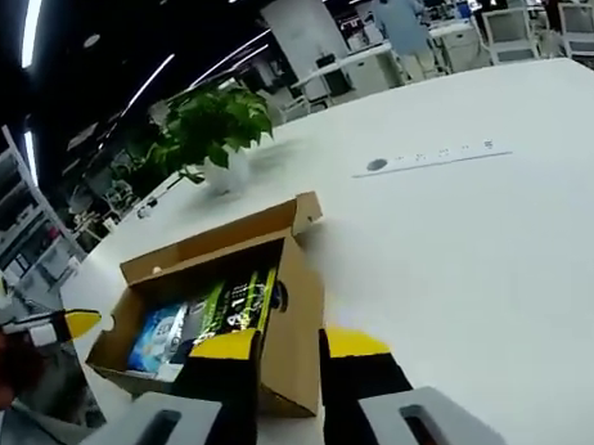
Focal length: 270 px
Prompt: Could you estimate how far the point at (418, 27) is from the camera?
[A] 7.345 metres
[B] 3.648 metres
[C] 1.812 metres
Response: C

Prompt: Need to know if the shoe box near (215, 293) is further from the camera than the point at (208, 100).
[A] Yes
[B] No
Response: B

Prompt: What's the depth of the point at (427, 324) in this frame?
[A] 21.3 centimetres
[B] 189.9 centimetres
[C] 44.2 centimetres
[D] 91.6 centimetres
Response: A

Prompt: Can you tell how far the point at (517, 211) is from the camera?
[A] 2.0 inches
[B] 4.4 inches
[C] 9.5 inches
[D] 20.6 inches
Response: C

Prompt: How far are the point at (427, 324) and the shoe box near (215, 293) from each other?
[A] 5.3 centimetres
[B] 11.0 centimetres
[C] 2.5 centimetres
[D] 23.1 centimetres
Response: D

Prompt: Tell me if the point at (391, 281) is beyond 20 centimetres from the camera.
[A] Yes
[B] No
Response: A

